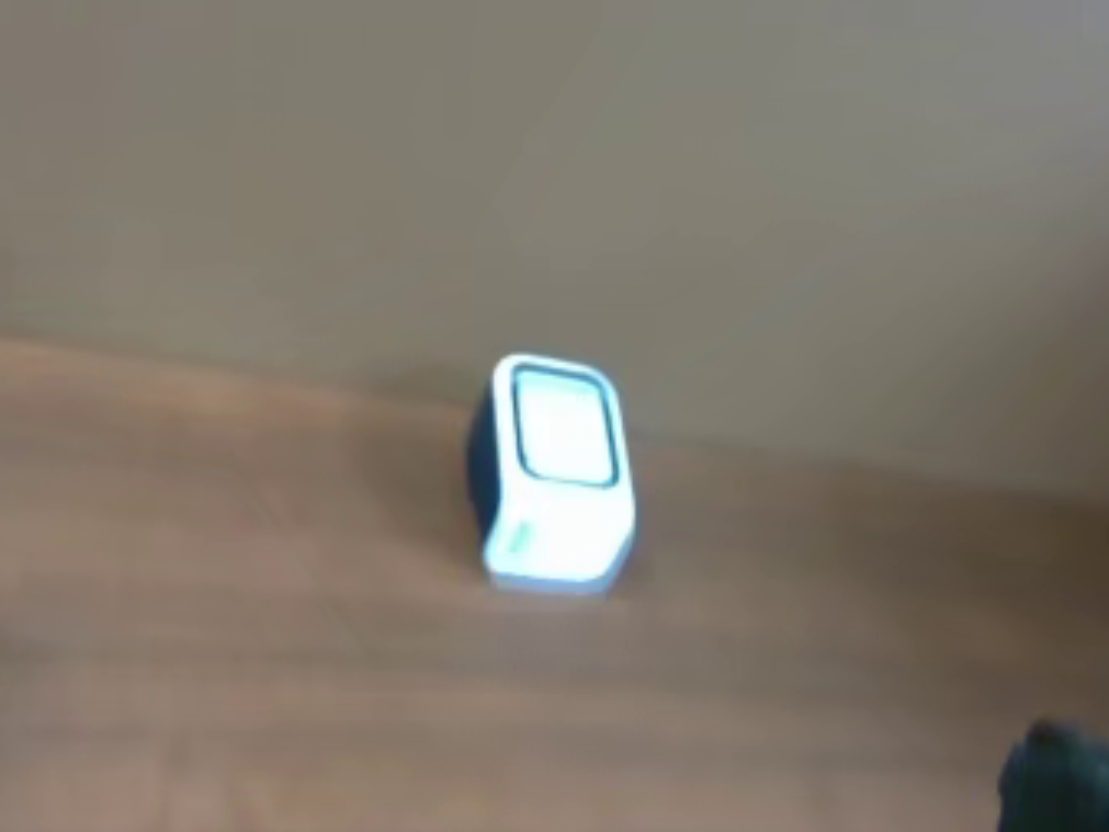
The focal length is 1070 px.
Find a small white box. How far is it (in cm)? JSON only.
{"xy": [551, 478], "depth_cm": 64.6}
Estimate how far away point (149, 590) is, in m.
0.567
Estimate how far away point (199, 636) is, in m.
0.556
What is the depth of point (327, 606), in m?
0.600
